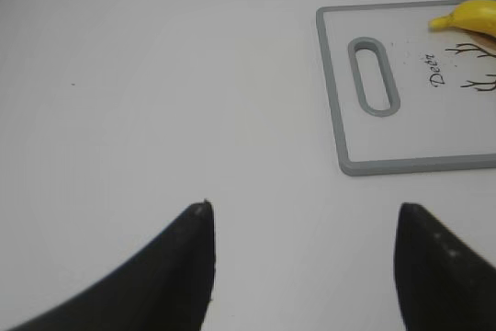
how far forward along the gripper's pointing direction is the cutting board at 423,99 relative to the finger tips
(Unit: centimeters) No need to be exact.
32 cm

Left/right offset of the cutting board at 423,99 with respect to the end effector? (Unit: centimeters) No need to be exact.
right by 12 cm

